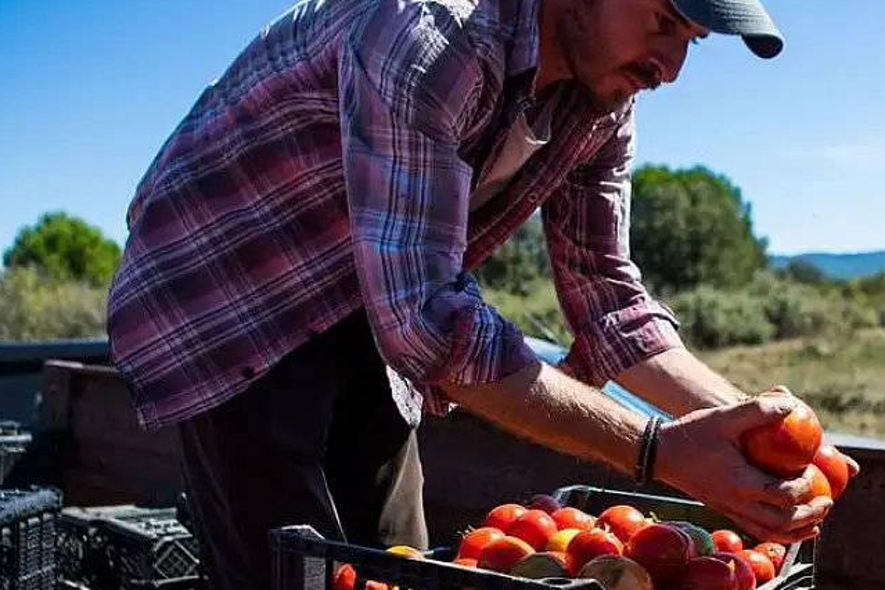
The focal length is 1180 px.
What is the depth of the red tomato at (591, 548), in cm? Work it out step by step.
Endpoints: (566, 564), (621, 540)
Actual size ≈ 11.3 cm
Size in pixels = √((621 − 566)² + (564 − 540)²) = 60 px
Depth = focal length × actual size ÷ size in pixels = 1180 × 11.3 ÷ 60 = 222.2 cm
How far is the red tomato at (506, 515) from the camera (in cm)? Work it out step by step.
Endpoints: (480, 524), (526, 507)
Actual size ≈ 10.4 cm
Size in pixels = √((526 − 480)² + (524 − 507)²) = 49 px
Depth = focal length × actual size ÷ size in pixels = 1180 × 10.4 ÷ 49 = 250.4 cm
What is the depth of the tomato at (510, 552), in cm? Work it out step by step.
Endpoints: (481, 552), (535, 552)
Actual size ≈ 10.5 cm
Size in pixels = 535 − 481 = 54 px
Depth = focal length × actual size ÷ size in pixels = 1180 × 10.5 ÷ 54 = 229.4 cm
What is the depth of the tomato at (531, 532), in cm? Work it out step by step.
Endpoints: (509, 524), (546, 548)
Actual size ≈ 9.1 cm
Size in pixels = √((546 − 509)² + (548 − 524)²) = 44 px
Depth = focal length × actual size ÷ size in pixels = 1180 × 9.1 ÷ 44 = 244.0 cm
